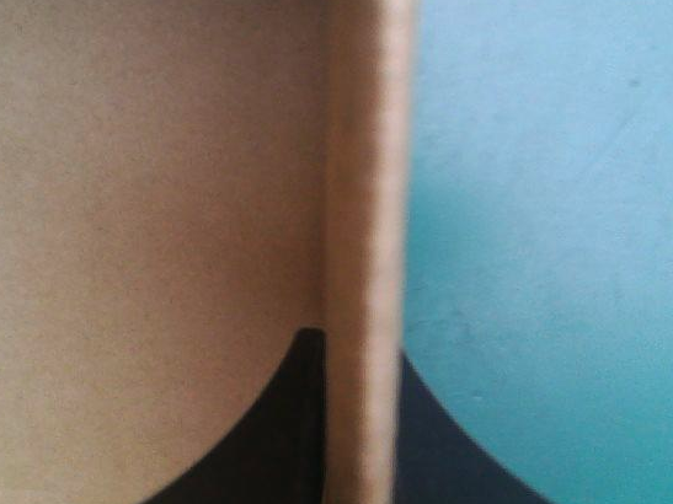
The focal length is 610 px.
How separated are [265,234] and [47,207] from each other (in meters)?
0.055

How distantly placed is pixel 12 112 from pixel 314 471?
11.8cm

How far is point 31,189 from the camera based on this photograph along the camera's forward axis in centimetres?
15.2

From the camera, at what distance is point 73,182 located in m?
0.151

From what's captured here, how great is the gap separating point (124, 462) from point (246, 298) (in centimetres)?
6.0

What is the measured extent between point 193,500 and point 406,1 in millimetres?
118

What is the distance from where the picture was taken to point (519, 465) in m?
0.180

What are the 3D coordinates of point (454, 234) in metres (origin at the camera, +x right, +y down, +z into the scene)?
(0.031, -0.005, 0.159)

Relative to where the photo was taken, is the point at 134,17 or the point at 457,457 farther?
the point at 134,17

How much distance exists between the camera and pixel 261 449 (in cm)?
7.8

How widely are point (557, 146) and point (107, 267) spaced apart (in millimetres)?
119

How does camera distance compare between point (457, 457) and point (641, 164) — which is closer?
point (457, 457)

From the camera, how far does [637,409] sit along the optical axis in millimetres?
175

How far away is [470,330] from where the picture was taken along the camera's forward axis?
16.8 cm

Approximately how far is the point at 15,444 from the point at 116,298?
53 millimetres

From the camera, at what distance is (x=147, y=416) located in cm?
17.1

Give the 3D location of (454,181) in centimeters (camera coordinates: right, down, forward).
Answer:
(3.0, -1.8, 15.5)

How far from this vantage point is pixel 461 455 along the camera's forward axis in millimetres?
78

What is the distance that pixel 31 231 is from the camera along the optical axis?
0.508ft

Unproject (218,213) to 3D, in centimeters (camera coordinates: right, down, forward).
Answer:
(-3.0, -1.0, 15.3)
